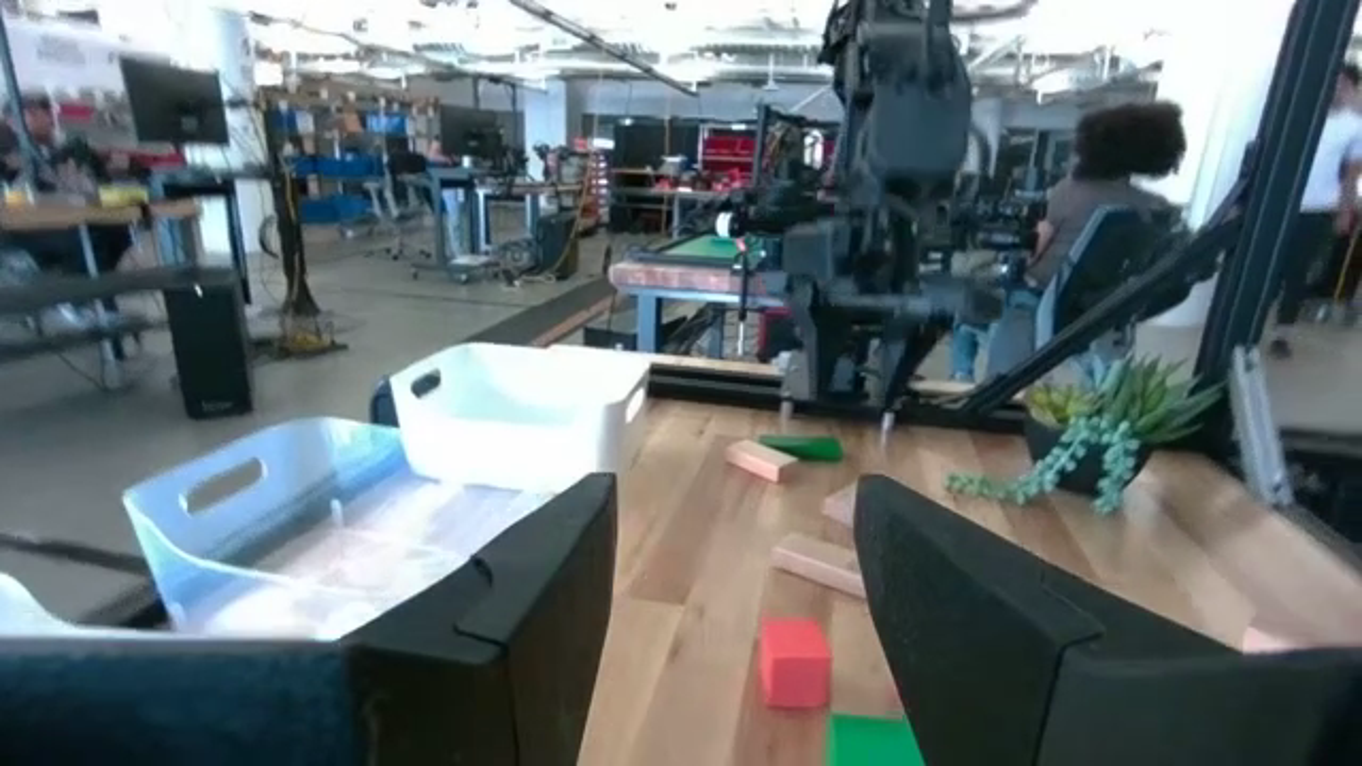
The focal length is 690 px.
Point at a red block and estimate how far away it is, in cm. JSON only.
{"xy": [796, 656], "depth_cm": 34.0}
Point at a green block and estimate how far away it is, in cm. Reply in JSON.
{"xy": [811, 447], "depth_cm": 65.0}
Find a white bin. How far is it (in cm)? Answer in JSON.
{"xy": [537, 437], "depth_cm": 55.5}
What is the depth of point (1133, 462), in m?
0.548
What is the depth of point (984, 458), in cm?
65.7
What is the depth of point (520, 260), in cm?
467.3
